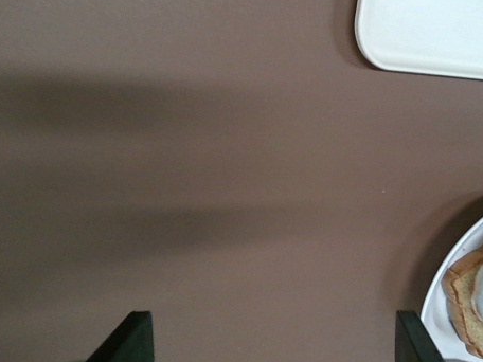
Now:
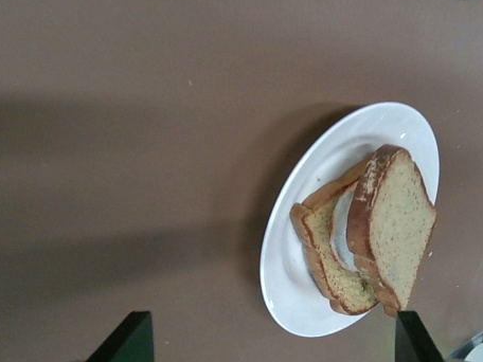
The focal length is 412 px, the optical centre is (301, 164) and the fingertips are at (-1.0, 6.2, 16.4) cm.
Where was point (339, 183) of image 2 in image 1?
[481, 253]
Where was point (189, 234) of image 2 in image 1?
[369, 291]
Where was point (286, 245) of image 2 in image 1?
[435, 300]
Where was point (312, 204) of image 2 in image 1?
[459, 271]
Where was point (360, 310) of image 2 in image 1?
out of view
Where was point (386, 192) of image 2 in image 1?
out of view
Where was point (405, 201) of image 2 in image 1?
out of view
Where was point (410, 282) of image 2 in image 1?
out of view
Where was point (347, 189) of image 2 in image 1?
out of view
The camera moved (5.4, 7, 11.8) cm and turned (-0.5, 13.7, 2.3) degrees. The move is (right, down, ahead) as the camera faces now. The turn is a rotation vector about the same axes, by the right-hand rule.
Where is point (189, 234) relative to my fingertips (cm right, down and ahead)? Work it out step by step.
Same point in image 1: (369, 291)
Lens distortion: small
Without the rotation = (369, 291) rotated by (0.5, -13.7, -2.3) degrees = (275, 285)
Parallax in x = 275 - 189 = 86 px
Pixels from centre = 275 - 301 = -26 px
Depth = (focal length * move right - pixels from centre * move ahead) / parallax = (412 * 5.4 - (-26) * 11.8) / 86 = (2224.8 - (-306.8)) / 86 = 2531.6 / 86 = 29.4 cm
Right of the camera = (x - centre x) * depth / focal length = (189 - 301) * 29.4 / 412 = -8.0 cm
Down from the camera = (y - centre y) * depth / focal length = (234 - 164) * 29.4 / 412 = 5.0 cm
Offset = (right, down, depth) - fingertips = (-8.0, 5.0, 29.4) - (-1.0, 6.2, 16.4) = (-7.0, -1.2, 13.0) cm
If I closed now, would that point be between the fingertips? no
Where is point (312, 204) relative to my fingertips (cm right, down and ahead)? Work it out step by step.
Same point in image 1: (459, 271)
Lens distortion: small
Without the rotation = (459, 271) rotated by (0.5, -13.7, -2.3) degrees = (357, 257)
Parallax in y = 257 - 204 = 53 px
Pixels from centre = 257 - 164 = 93 px
Depth = (focal length * move down - pixels from centre * move ahead) / parallax = (412 * 7 - 93 * 11.8) / 53 = (2884 - 1097.4) / 53 = 1786.6 / 53 = 33.7 cm
Right of the camera = (x - centre x) * depth / focal length = (312 - 301) * 33.7 / 412 = 0.9 cm
Down from the camera = (y - centre y) * depth / focal length = (204 - 164) * 33.7 / 412 = 3.3 cm
Offset = (right, down, depth) - fingertips = (0.9, 3.3, 33.7) - (-1.0, 6.2, 16.4) = (1.9, -2.9, 17.3) cm
If I closed now, would that point be between the fingertips? no
